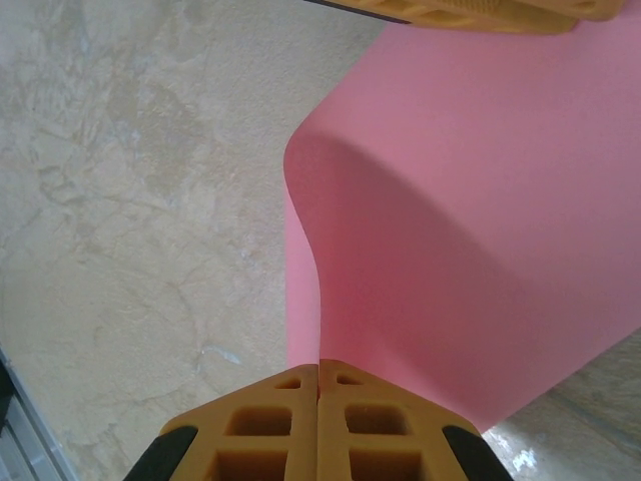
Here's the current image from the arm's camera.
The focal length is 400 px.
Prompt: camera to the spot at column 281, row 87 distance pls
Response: 134 mm

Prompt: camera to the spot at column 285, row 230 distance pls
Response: 136 mm

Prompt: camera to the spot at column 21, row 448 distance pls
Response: 264 mm

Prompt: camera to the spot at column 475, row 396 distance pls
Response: 101 mm

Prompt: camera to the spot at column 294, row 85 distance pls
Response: 131 mm

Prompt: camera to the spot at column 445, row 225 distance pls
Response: 104 mm

